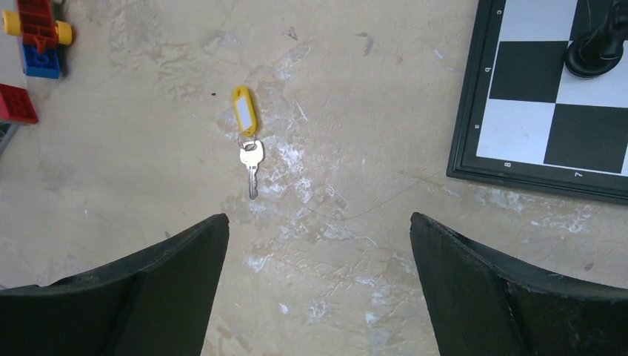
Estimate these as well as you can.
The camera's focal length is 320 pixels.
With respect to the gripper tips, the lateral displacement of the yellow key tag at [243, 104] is 2.7 inches to the left.
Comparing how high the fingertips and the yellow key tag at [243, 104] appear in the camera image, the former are lower.
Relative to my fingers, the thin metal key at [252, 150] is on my left.
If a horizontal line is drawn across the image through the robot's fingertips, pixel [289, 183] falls above it.
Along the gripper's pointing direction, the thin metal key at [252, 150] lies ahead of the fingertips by 5.5 inches.
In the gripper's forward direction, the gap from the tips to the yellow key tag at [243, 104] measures 6.8 inches.
